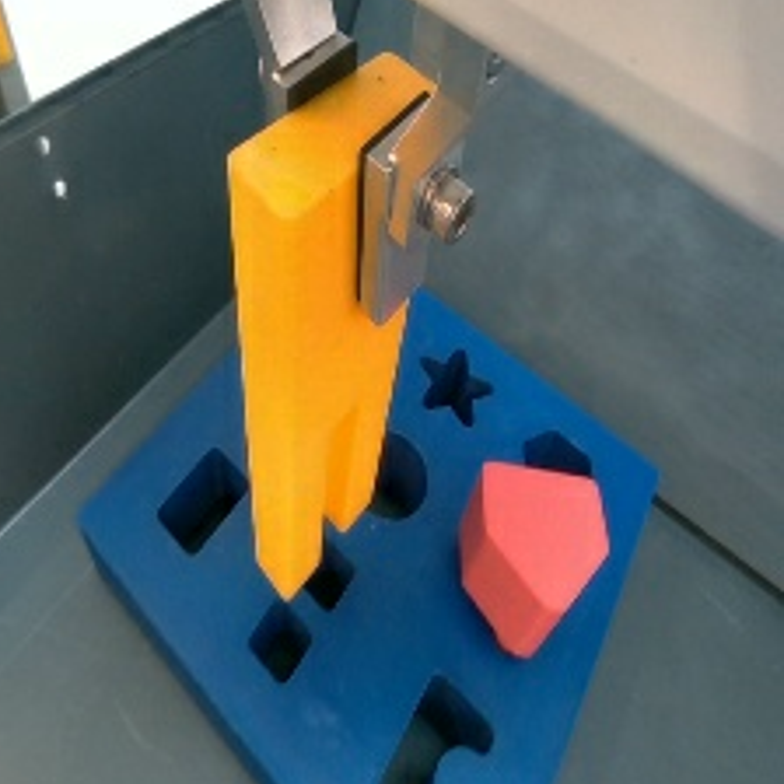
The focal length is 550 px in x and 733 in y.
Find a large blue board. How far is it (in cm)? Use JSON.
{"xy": [320, 691], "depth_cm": 24.0}
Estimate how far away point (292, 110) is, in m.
0.13
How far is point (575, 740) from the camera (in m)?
0.28
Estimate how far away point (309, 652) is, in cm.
24.8
